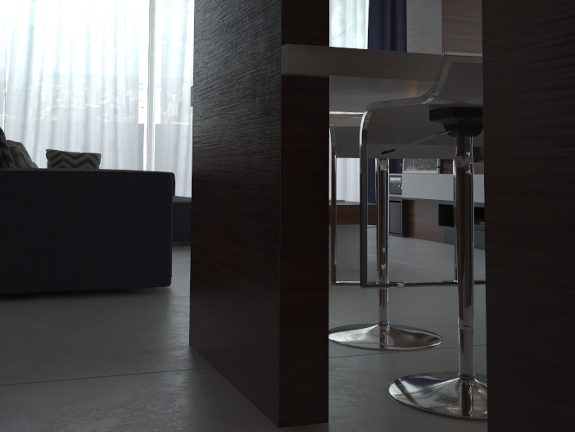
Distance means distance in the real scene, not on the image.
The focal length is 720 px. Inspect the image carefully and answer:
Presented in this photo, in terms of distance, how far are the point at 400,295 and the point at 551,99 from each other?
2.39 meters

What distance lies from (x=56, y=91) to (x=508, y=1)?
563 centimetres

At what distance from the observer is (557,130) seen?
2.43 ft

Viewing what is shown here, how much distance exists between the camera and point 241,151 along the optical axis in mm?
1697

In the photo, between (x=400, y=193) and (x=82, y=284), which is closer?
(x=82, y=284)

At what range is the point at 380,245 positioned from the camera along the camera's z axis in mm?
2281

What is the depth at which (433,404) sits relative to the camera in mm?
1630

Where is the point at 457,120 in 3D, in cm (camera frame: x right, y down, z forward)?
(39, -22, 165)

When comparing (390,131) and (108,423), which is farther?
(390,131)

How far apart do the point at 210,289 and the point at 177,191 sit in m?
4.51

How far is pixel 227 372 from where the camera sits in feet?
5.94

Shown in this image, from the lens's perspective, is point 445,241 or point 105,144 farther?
point 105,144

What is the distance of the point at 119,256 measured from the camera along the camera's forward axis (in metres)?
2.94

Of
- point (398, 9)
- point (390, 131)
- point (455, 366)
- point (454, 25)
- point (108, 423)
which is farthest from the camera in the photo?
point (398, 9)

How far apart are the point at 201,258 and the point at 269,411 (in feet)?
1.95

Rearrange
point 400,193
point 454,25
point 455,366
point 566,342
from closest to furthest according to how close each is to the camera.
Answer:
point 566,342 → point 455,366 → point 454,25 → point 400,193

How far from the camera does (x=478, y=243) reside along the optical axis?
5.02m

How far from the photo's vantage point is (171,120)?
6.32m

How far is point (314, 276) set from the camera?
150cm

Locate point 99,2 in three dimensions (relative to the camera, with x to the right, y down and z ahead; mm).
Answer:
(-1639, -1853, 6075)

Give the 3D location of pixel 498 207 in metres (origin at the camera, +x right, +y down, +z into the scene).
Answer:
(0.24, -0.01, 0.83)

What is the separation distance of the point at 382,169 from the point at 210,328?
0.73 m

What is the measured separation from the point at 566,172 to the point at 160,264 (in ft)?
7.93
